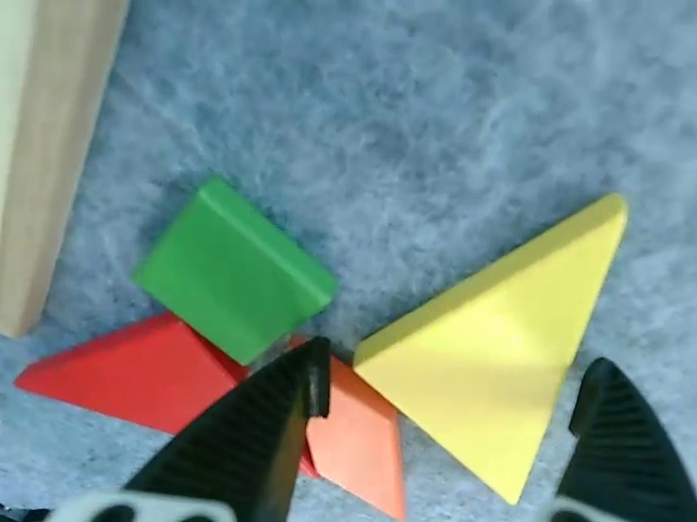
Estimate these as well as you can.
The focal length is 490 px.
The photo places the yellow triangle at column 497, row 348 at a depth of 0.11 m.
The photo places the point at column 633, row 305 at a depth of 0.11 m.
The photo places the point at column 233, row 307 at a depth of 0.11 m.
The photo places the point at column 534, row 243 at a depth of 0.10 m.
